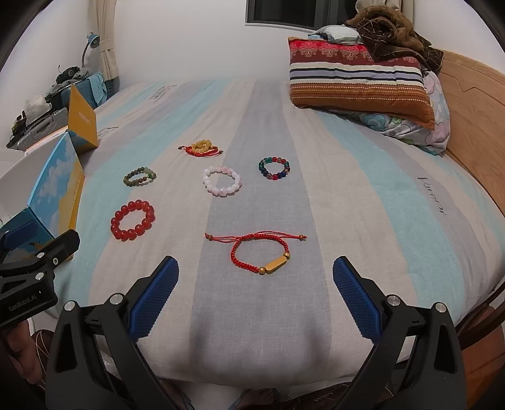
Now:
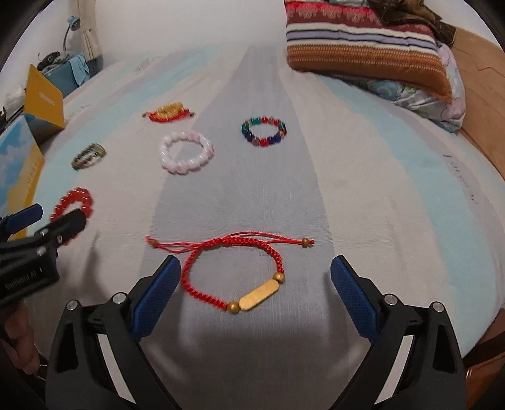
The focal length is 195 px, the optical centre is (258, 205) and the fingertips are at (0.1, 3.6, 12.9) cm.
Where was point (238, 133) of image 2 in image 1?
[257, 170]
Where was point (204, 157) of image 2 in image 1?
[237, 186]
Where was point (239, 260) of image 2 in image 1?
[263, 246]
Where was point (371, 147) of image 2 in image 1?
[351, 177]
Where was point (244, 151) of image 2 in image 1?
[261, 182]
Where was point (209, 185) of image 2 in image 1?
[241, 204]
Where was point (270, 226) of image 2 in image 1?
[280, 228]
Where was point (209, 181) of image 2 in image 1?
[241, 202]
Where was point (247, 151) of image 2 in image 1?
[263, 182]
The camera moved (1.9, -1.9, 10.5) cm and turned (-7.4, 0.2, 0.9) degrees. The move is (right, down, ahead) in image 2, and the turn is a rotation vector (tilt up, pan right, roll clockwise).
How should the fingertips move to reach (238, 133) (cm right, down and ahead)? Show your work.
Match in image 1: (257, 170)
Lens distortion: too large to triangulate
Depth by eye ≈ 23.0 cm
Right of the camera ≈ -2.4 cm
Down from the camera ≈ -9.0 cm
From the fingertips = (right, down, depth) − fingertips = (-2.4, -9.0, 23.0) − (0.1, 3.6, 12.9) = (-2.5, -12.6, 10.1) cm
Between the fingers? no
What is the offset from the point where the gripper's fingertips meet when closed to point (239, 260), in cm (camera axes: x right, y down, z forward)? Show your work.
Match in image 1: (263, 246)
Lens distortion: small
Without the rotation = (263, 246) rotated by (7.4, -0.2, -0.9) degrees = (263, 220)
Shift in y = 220 − 260 = -40 px
Pixels from centre = 220 − 205 = 15 px
Depth = (focal length × move down − pixels from centre × move ahead) ÷ shift = (195 × (-1.9) − 15 × 10.5) ÷ (-40) = (-370.5 − 157.5) ÷ (-40) = -528 ÷ (-40) = 13.2 cm
Right of the camera = (x − centre x) × depth ÷ focal length = (239 − 258) × 13.2 ÷ 195 = -1.3 cm
Down from the camera = (y − centre y) × depth ÷ focal length = (260 − 205) × 13.2 ÷ 195 = 3.7 cm
From the fingertips = (right, down, depth) − fingertips = (-1.3, 3.7, 13.2) − (0.1, 3.6, 12.9) = (-1.4, 0.1, 0.3) cm
Between the fingers? yes
